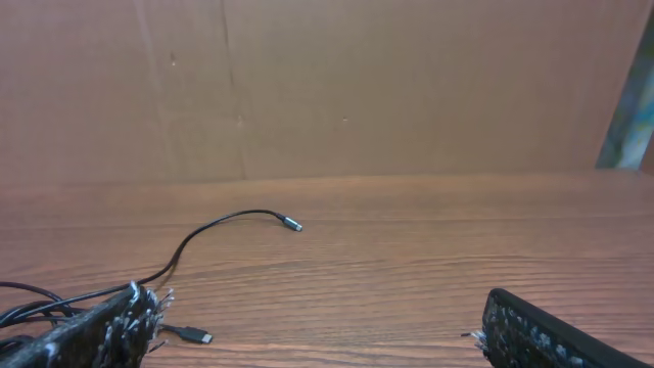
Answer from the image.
Which object lies further away from the lens, point (292, 45) or point (553, 325)? point (292, 45)
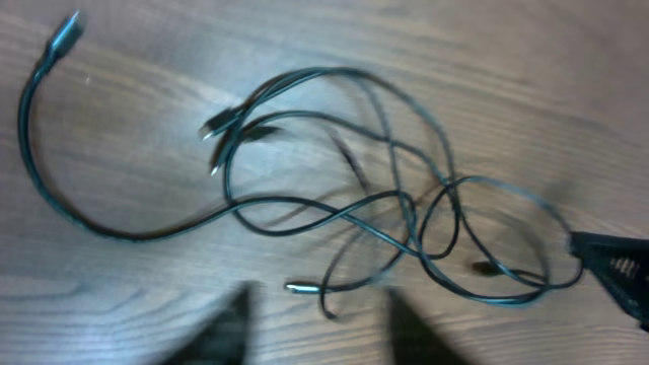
Which object lies further away from the lens, point (136, 96) or point (542, 129)? point (542, 129)
